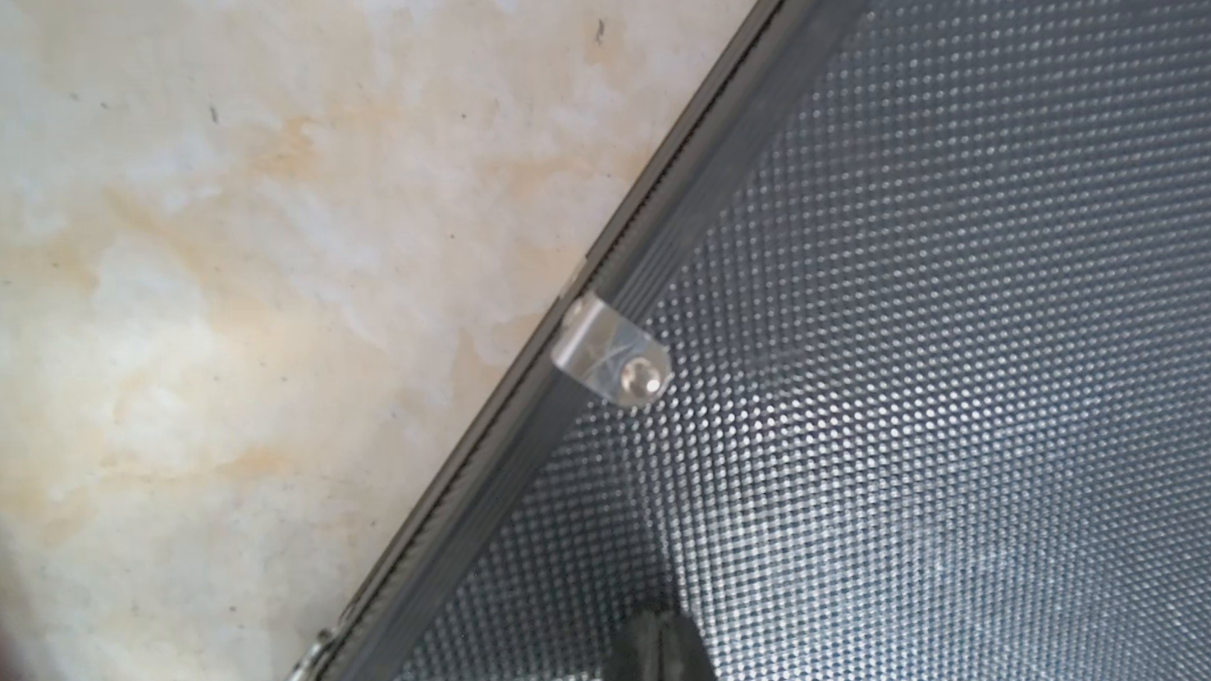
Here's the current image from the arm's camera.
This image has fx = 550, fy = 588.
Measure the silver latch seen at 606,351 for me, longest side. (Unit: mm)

~20mm.

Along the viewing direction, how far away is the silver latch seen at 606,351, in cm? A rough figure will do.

~9cm.

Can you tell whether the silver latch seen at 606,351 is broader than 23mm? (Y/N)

N.

